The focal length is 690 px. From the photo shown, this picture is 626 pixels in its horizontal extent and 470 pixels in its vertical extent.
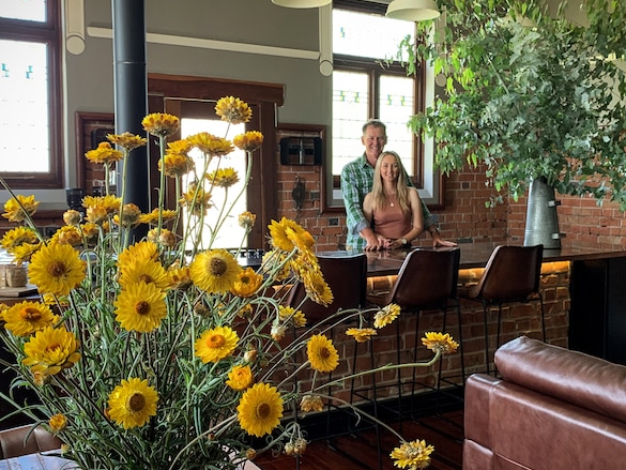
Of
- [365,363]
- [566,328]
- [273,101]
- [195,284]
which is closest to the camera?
[195,284]

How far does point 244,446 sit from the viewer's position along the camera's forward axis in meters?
0.94

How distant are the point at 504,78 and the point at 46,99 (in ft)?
10.8

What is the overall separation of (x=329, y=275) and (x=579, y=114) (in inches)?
84.0

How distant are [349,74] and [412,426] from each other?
3682 millimetres

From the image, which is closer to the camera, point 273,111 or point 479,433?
point 479,433

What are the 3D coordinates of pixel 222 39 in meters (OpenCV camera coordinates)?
(-0.75, -1.62, 5.70)

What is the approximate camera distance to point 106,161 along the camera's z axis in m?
0.96

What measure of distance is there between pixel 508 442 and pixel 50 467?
4.21 feet

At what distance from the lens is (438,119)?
4.62 meters

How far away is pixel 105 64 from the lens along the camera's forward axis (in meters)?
5.26

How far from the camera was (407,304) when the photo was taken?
3.51 metres

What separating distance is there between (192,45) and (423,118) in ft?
6.77

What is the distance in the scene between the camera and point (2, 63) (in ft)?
16.4

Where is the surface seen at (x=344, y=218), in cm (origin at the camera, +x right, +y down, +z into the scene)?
(29, -15, 633)

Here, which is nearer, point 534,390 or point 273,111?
point 534,390

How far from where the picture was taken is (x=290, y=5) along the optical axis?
4388 millimetres

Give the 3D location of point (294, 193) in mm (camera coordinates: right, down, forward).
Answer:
(-157, -367, 6047)

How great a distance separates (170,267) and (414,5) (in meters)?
3.91

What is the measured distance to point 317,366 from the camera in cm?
81

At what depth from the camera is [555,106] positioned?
13.9 feet

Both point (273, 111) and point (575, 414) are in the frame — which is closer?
point (575, 414)

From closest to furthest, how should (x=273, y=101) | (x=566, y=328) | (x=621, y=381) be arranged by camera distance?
(x=621, y=381), (x=566, y=328), (x=273, y=101)
